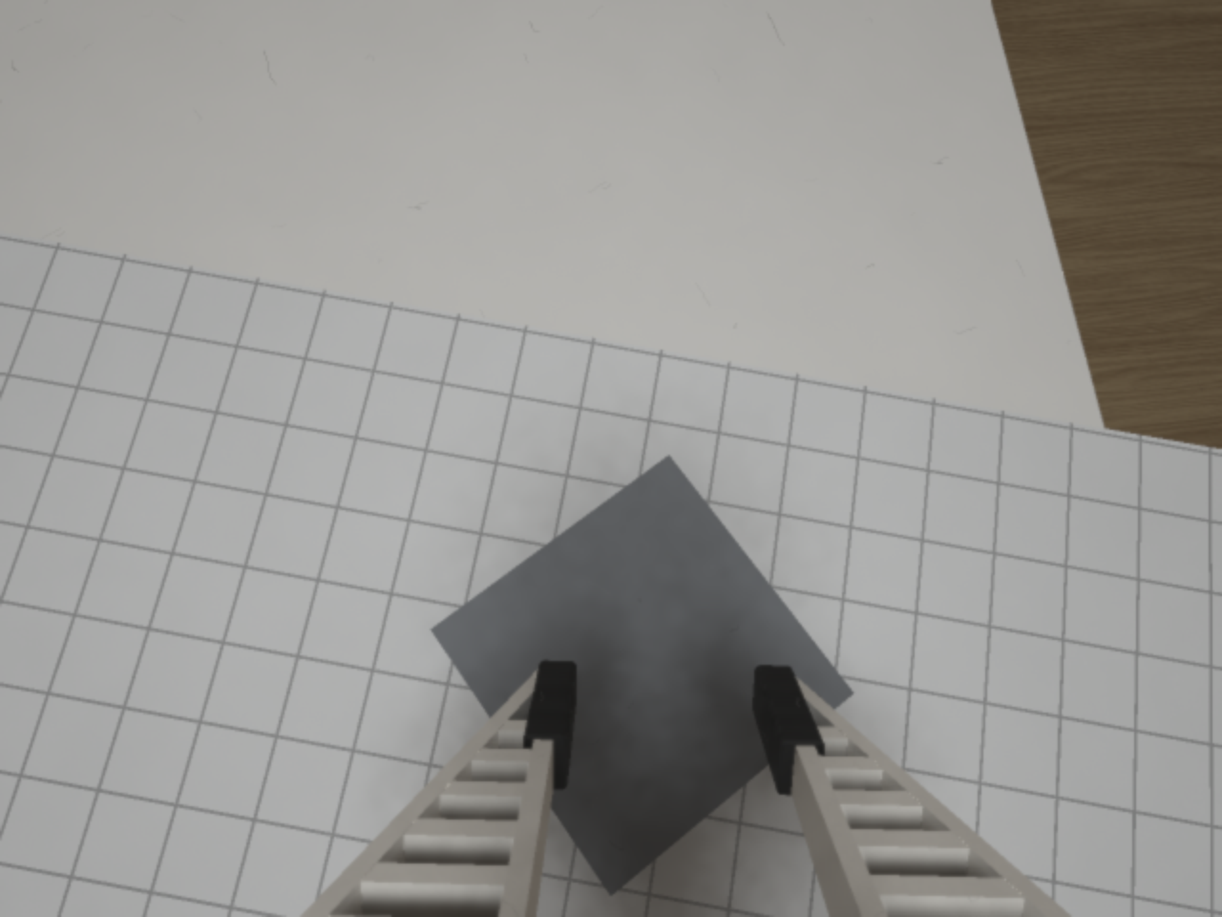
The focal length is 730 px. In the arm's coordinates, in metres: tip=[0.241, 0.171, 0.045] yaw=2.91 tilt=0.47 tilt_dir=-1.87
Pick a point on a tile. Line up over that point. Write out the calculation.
Tile: at (642, 663)
Spot straight below the gripper: (635, 661)
Gap right in the image ≈ 0.002 m
Gap up in the image ≈ -0.001 m
Image right, in the arm's axes = (cos(yaw), sin(yaw)) = (cos(2.91), sin(2.91)) = (-0.973, 0.230)
Image up, in the arm's axes = (-sin(yaw), cos(yaw)) = (-0.230, -0.973)
Move = gap right * image right + gap up * image up = 0.002 * (-0.973, 0.230) + (-0.001) * (-0.230, -0.973) = (-0.002, 0.001) m
New position = tip + move = (0.241, 0.171) + (-0.002, 0.001) = (0.239, 0.172) m
Length of the move = sqrt((-0.002)^2 + 0.001^2) = 0.002 m
Lined up before moving (within 0.02 m)? 0.002 < 0.02, so yes
